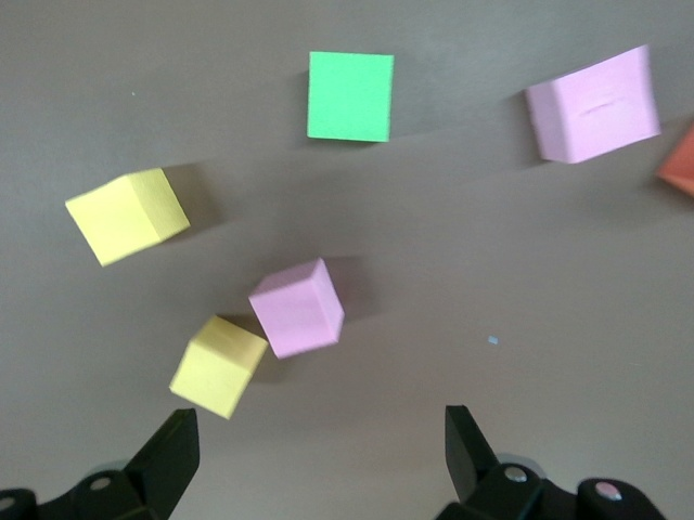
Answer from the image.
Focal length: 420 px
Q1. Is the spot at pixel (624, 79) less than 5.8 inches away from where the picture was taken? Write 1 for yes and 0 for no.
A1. 0

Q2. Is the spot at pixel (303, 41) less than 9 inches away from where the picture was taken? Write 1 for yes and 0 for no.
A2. 0

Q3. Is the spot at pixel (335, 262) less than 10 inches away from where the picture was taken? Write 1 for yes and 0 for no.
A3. 0

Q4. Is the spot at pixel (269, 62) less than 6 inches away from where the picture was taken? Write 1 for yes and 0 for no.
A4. 0

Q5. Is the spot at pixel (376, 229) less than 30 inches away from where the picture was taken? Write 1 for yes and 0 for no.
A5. 1

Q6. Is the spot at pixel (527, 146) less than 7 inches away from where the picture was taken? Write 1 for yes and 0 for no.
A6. 0

